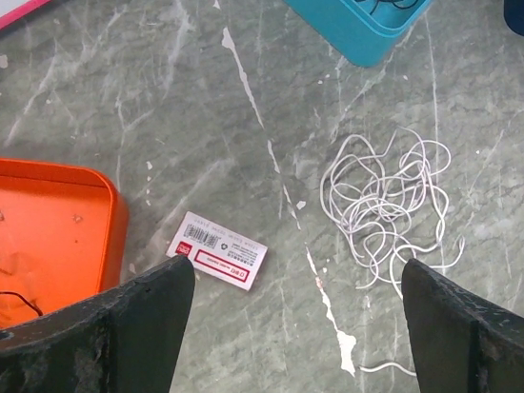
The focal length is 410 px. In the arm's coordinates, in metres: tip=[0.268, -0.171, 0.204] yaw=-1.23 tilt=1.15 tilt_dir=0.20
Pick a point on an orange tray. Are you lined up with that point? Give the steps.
Orange tray: at (40, 215)
Spot straight below the gripper: (234, 289)
Error right in the picture ≈ -0.145 m
Error up in the picture ≈ 0.050 m
Picture right, in the arm's axes = (cos(yaw), sin(yaw)) = (cos(-1.23), sin(-1.23)) = (0.334, -0.942)
Picture up, in the arm's axes = (-sin(yaw), cos(yaw)) = (0.942, 0.334)
Move = error right × picture right + error up × picture up = -0.145 × (0.334, -0.942) + 0.050 × (0.942, 0.334) = (-0.001, 0.153) m
Goal = tip + move = (0.268, -0.171) + (-0.001, 0.153) = (0.267, -0.018) m
Length of the move = √((-0.001)² + 0.153²) = 0.153 m
Lined up (within 0.02 m)? 0.153 ≥ 0.02, so no
